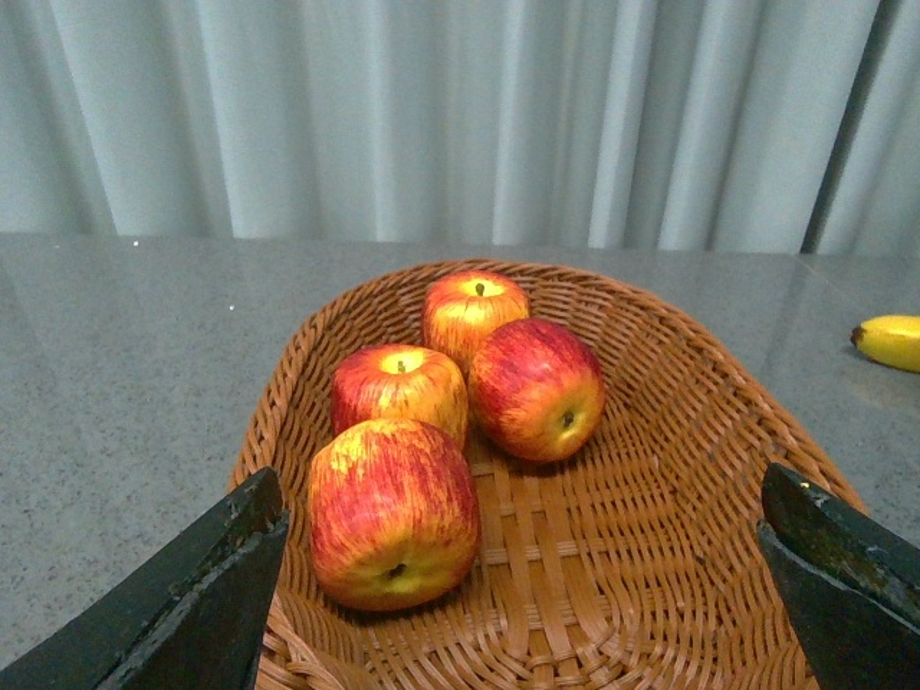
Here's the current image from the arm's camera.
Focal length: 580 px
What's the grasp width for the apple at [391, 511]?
Roughly 0.063 m
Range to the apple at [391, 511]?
Roughly 0.197 m
